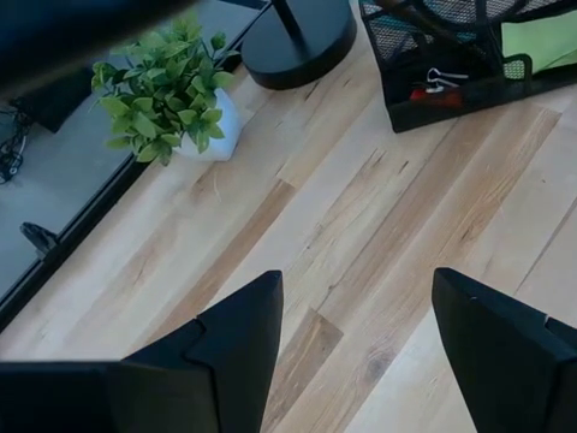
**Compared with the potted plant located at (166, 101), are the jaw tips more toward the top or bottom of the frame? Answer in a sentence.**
The jaw tips are nearer the bottom of the frame than the potted plant located at (166, 101).

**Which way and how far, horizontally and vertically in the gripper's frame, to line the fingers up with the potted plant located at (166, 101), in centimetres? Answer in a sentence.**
To line the gripper up with the potted plant located at (166, 101) in its own frame, it should move 15.8 cm to the left and 3.6 cm up.

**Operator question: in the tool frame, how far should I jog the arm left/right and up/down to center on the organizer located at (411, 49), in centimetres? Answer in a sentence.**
The alignment correction needed for the organizer located at (411, 49) in the end effector's frame is 7.4 cm to the right and 8.3 cm up.

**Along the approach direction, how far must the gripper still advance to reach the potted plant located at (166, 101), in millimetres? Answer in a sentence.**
The gripper's remaining advance to be level with the potted plant located at (166, 101) is 278 mm.

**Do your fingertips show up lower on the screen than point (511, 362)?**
No.

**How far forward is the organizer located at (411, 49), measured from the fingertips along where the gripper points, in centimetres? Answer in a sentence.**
Only counting the approach direction, the organizer located at (411, 49) is forward of the fingertip plane by 31.9 cm.

